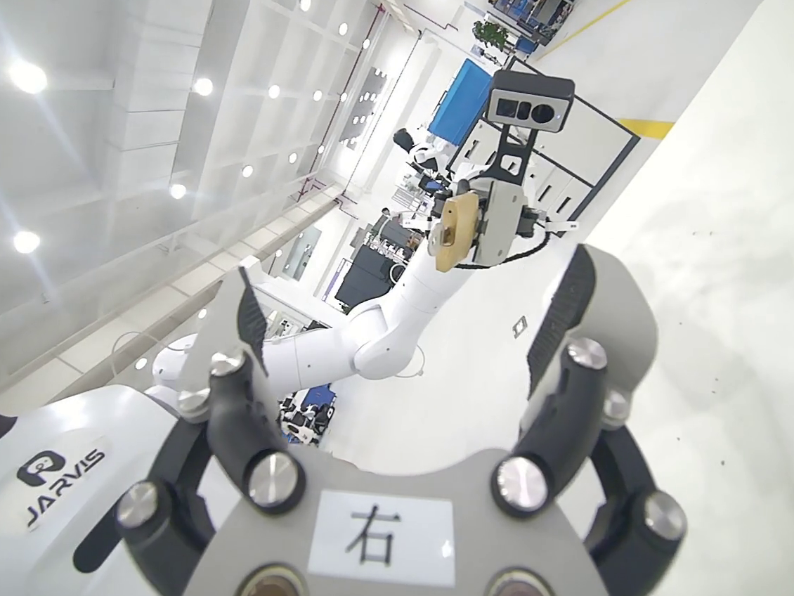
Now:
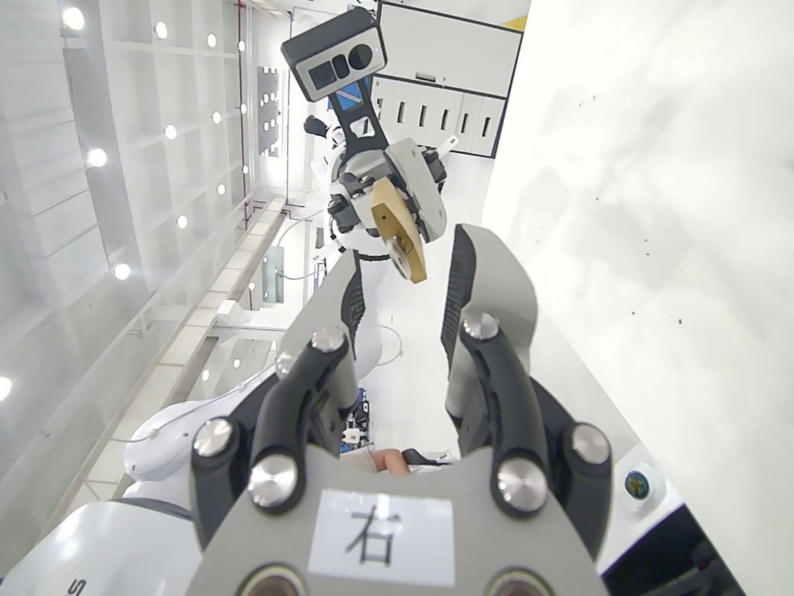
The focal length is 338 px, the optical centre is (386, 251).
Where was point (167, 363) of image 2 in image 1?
[176, 287]
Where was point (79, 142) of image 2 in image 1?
[194, 67]
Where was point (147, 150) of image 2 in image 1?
[247, 99]
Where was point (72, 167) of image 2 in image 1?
[179, 85]
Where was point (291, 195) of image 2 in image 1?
[350, 189]
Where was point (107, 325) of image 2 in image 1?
[143, 232]
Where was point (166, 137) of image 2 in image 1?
[268, 94]
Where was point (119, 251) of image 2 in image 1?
[183, 173]
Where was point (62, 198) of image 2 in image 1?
[158, 107]
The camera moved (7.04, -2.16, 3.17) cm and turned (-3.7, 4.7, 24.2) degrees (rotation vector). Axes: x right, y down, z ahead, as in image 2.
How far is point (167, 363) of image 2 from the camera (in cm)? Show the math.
Match in image 1: (176, 287)
Lens distortion: too large to triangulate
Estimated depth ≈ 440.4 cm
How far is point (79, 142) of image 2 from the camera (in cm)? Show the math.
Match in image 1: (194, 67)
Lens distortion: too large to triangulate
Estimated depth ≈ 323.0 cm
